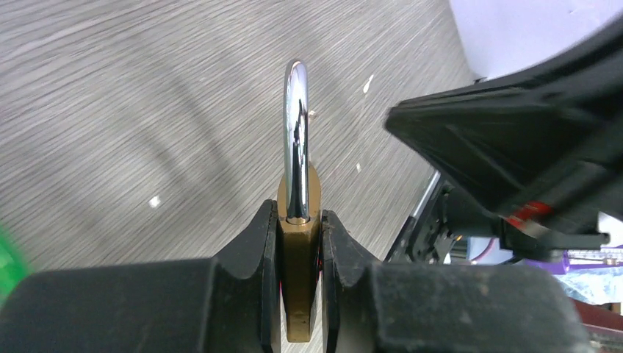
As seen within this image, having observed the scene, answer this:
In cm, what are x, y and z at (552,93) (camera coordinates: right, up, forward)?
(10.6, 3.7, 13.9)

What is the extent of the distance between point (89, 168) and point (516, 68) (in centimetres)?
63.4

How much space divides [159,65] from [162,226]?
0.306 feet

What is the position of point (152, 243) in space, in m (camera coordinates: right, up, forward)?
(-0.088, -0.037, 0.176)

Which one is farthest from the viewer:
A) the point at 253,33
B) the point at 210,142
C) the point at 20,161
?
the point at 253,33

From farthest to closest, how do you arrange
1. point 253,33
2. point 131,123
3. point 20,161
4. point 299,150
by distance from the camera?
1. point 253,33
2. point 131,123
3. point 20,161
4. point 299,150

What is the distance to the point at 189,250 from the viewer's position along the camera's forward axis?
0.190 m

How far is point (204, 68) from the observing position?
0.203 meters

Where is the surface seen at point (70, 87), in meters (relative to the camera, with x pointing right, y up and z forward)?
(-0.118, 0.044, 0.154)

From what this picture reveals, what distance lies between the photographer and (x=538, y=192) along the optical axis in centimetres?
15.2

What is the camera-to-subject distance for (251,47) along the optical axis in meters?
0.229

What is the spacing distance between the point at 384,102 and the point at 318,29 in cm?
11.0

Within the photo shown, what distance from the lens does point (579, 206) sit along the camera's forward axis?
0.144 m

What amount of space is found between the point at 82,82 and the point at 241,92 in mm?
92

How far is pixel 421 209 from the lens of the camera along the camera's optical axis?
15.20 inches

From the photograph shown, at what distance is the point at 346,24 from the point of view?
0.307 m

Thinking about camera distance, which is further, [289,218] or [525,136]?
[525,136]

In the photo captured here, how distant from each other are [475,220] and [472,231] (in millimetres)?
16

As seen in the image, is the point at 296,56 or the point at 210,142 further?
the point at 296,56

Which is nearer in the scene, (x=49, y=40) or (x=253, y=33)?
(x=49, y=40)

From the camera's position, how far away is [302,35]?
26.4cm

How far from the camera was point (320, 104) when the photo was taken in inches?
10.84

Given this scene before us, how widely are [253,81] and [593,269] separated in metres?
0.812
